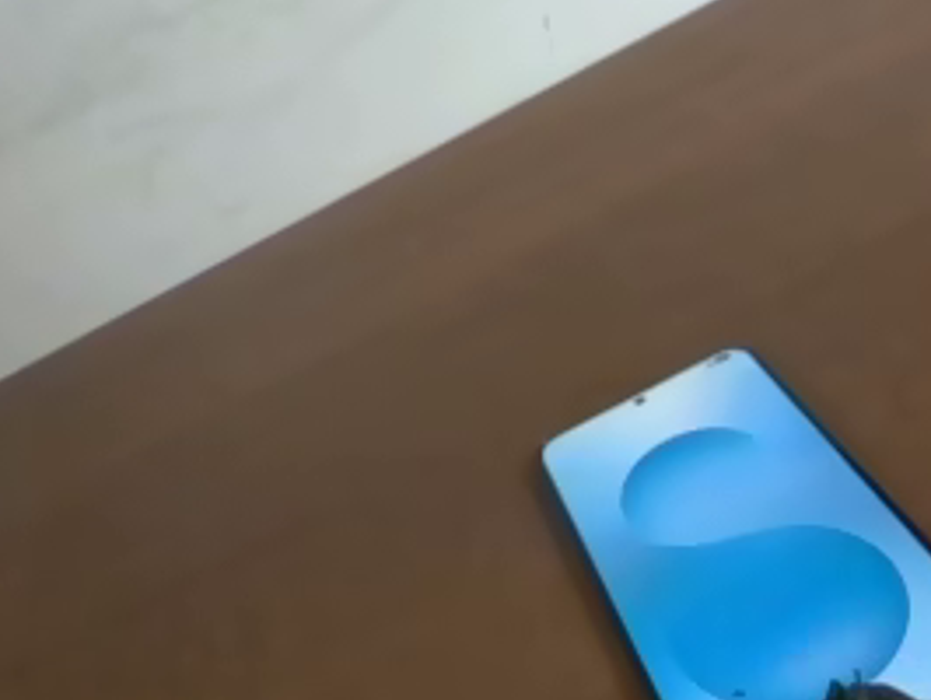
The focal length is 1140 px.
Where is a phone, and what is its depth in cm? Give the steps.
Position in the image: (782, 593)
Opposite edges: (645, 670), (923, 538)
Apparent size = √((923 − 645)² + (670 − 538)²) = 308 px
Actual size ≈ 7.4 cm
Distance = focal length × actual size / apparent size = 1140 × 7.4 / 308 = 27.4 cm
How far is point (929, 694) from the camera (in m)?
0.24
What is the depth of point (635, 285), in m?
0.43
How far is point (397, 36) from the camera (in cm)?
59.0
